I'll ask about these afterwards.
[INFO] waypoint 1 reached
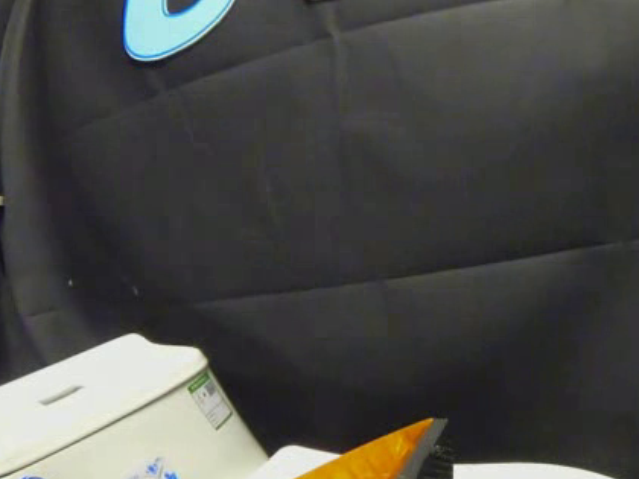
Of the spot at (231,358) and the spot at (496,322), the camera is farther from the spot at (231,358).
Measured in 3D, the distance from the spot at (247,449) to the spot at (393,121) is 19.1in.
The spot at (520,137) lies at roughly 21.7in from the camera.
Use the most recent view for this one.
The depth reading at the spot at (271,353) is 30.2in.
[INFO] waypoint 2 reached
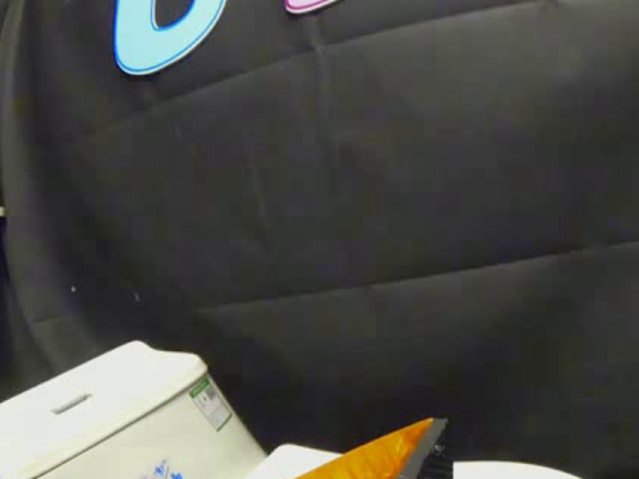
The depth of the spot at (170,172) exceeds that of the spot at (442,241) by 7.3in.
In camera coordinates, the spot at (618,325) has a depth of 21.7in.
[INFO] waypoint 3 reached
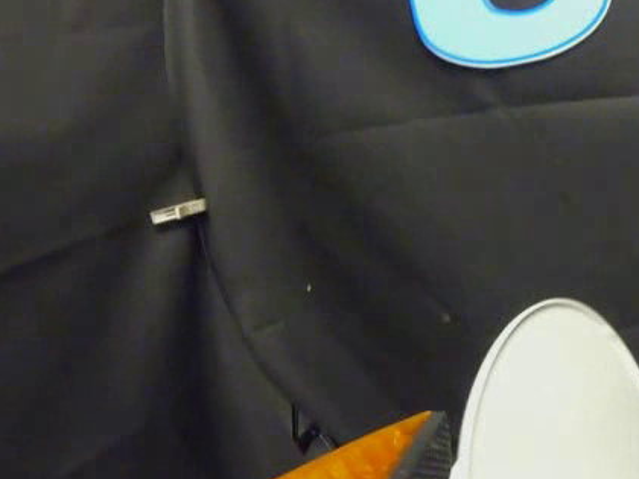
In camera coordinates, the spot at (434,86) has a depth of 26.5in.
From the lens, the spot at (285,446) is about 40.4in away.
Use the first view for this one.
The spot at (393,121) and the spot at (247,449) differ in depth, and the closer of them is the spot at (247,449).
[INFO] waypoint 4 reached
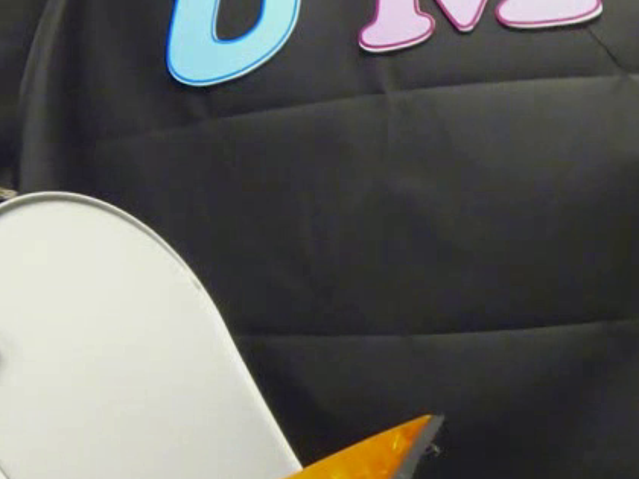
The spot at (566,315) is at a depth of 22.5in.
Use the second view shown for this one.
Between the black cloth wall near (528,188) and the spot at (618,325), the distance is 9.6in.
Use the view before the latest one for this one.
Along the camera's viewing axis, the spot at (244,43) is 34.0in out.
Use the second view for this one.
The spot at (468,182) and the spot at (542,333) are 9.9in apart.
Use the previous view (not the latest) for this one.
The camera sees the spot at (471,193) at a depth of 27.3in.
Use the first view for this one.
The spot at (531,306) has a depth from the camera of 22.7in.
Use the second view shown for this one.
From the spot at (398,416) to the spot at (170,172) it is 22.3in.
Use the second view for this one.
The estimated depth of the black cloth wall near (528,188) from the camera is 22.6in.
